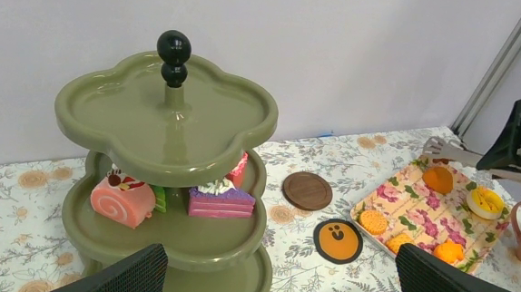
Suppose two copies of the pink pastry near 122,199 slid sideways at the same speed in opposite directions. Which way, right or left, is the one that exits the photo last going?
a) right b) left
a)
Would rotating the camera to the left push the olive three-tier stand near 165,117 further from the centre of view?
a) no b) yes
a)
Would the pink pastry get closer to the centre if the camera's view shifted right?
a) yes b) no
b)
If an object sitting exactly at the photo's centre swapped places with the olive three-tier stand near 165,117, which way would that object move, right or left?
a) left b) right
a)
